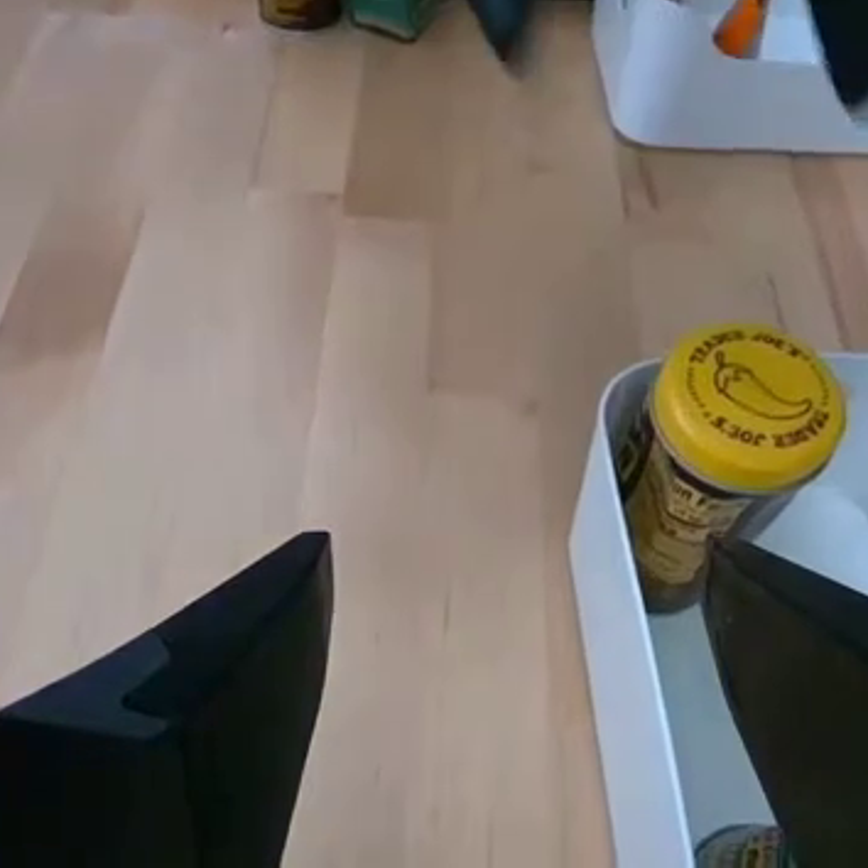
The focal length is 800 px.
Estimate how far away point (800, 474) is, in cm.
20.0
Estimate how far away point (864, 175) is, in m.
0.427
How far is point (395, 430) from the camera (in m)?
0.328
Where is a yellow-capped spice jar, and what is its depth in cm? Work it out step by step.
Pixel: (731, 440)
Edges: (645, 400), (756, 504)
Apparent size = sqrt((756 - 645)^2 + (504 - 400)^2) = 152 px
Real size ≈ 4.0 cm
Depth = focal length * real size / apparent size = 800 * 4.0 / 152 = 21.1 cm
